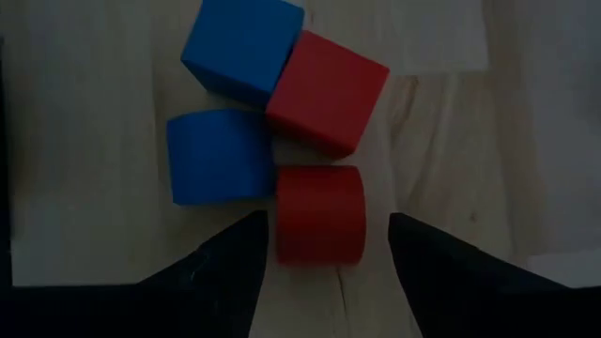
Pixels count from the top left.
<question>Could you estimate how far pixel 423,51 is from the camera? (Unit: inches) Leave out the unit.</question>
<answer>5.1</answer>
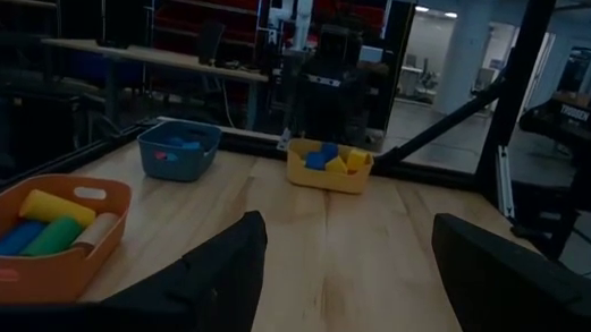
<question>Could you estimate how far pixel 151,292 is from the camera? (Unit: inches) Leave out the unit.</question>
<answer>2.4</answer>
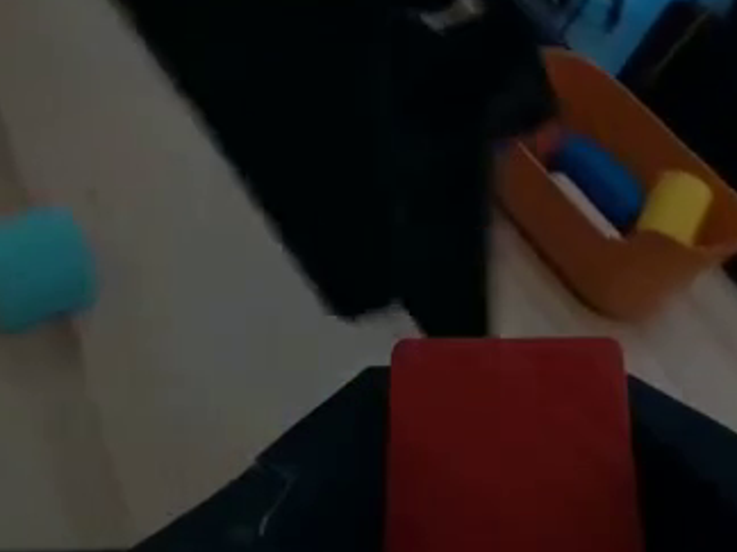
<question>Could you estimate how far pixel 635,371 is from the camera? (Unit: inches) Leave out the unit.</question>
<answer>13.4</answer>
